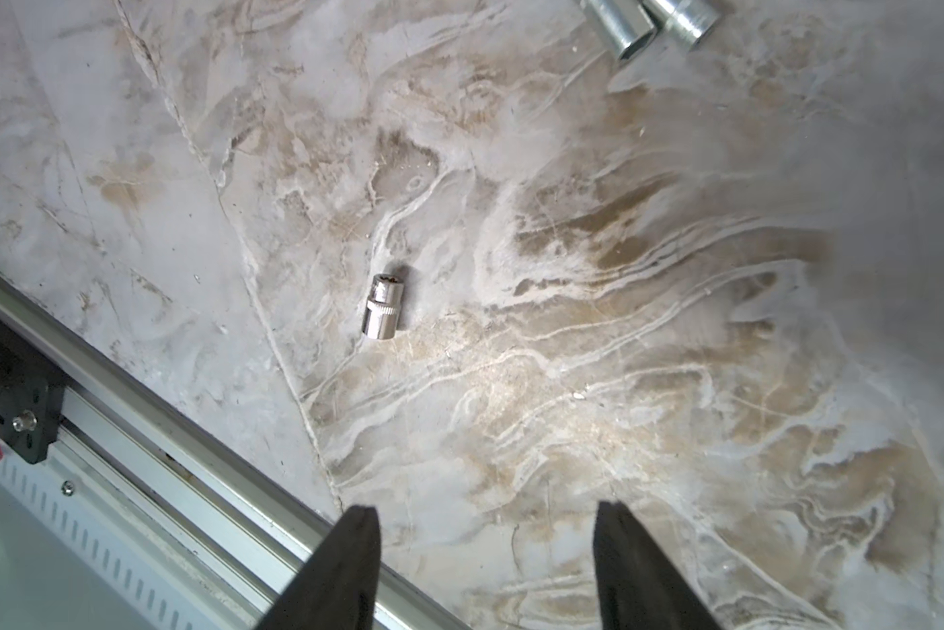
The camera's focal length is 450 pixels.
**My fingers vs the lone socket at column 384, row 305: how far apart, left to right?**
left by 4.9 cm

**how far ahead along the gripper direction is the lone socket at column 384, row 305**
approx. 11.4 cm

